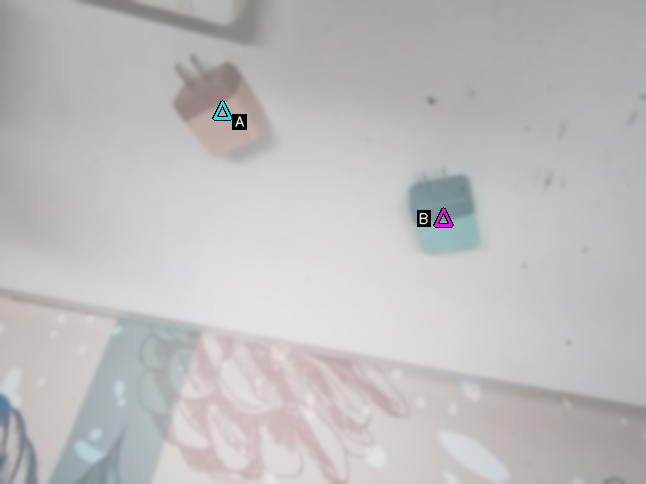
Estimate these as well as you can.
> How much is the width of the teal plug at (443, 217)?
4.1cm
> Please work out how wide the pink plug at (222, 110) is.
4.6cm
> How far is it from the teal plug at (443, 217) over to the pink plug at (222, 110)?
15.9cm
